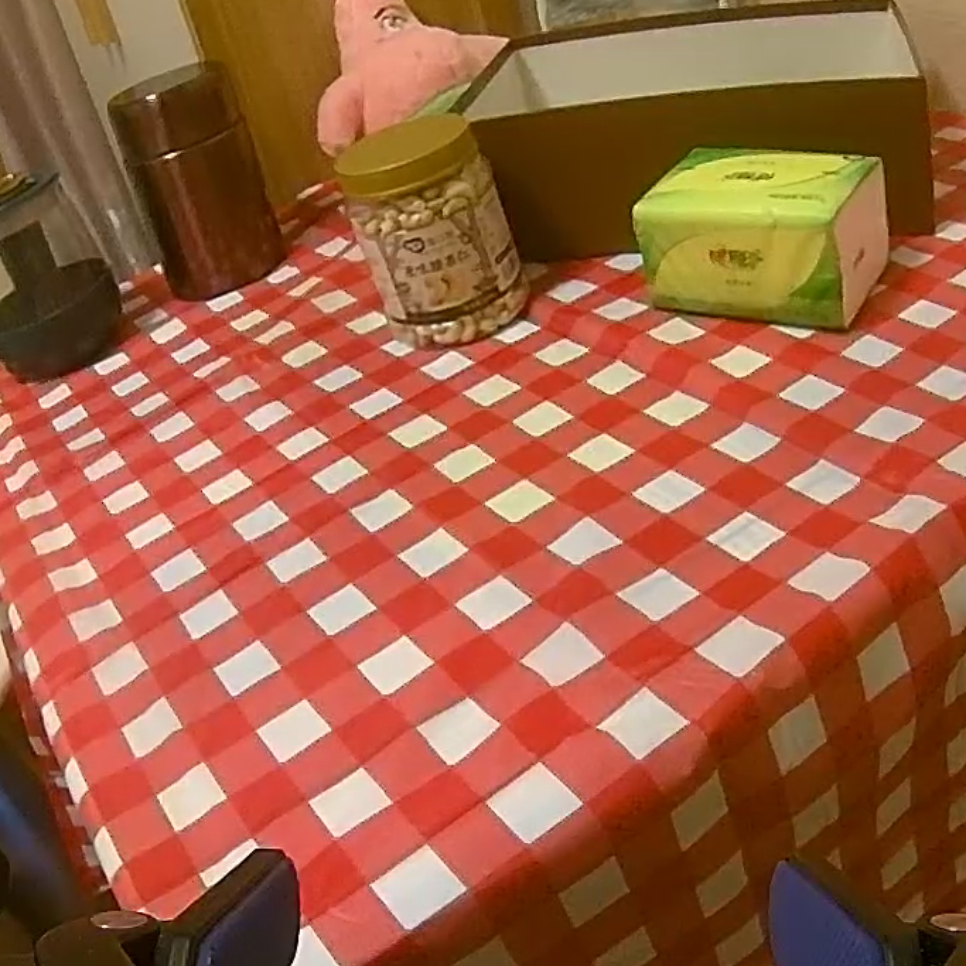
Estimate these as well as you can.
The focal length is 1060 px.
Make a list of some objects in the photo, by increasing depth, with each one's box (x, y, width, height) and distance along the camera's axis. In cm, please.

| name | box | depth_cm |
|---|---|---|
| green tissue pack | [632, 149, 258, 179] | 55.8 |
| plastic jar with gold lid | [335, 115, 193, 230] | 62.7 |
| dark brown canister | [109, 61, 175, 239] | 77.4 |

